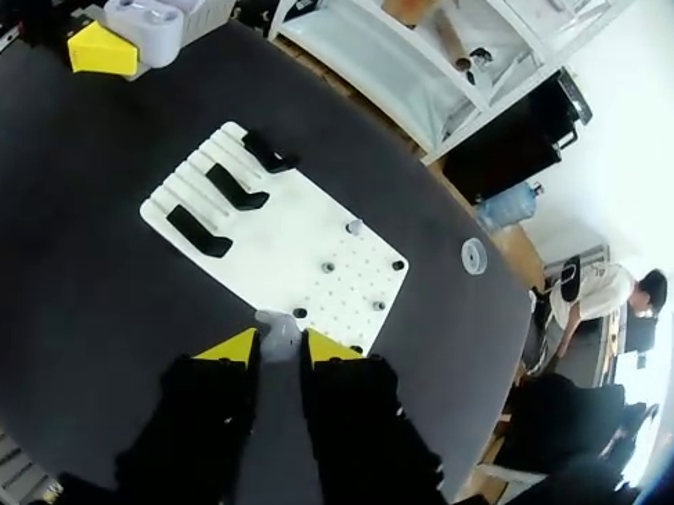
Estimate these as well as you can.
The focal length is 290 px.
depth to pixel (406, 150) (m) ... 0.46
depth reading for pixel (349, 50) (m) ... 1.40
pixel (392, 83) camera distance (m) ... 1.47
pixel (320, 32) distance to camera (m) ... 1.35
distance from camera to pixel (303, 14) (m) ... 1.34
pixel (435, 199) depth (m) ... 0.46
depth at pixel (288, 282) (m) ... 0.31
